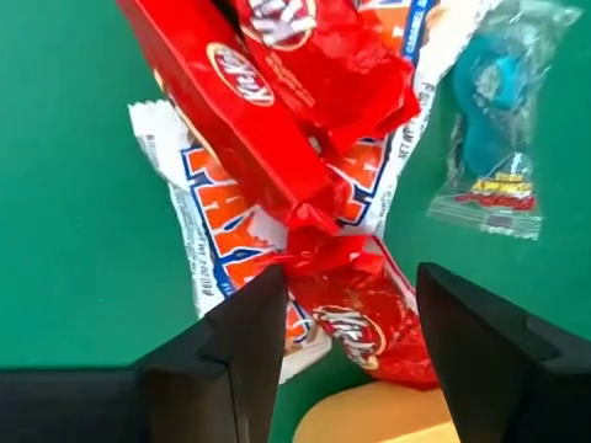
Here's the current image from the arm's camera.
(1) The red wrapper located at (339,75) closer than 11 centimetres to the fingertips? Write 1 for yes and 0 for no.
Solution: 1
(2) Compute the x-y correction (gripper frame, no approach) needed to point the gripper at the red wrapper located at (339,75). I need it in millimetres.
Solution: The sideways and vertical offset from the gripper's axis to the red wrapper located at (339,75) is 4 millimetres to the left and 54 millimetres up.
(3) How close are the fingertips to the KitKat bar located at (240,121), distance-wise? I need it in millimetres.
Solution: The fingertips are 52 millimetres from the KitKat bar located at (240,121).
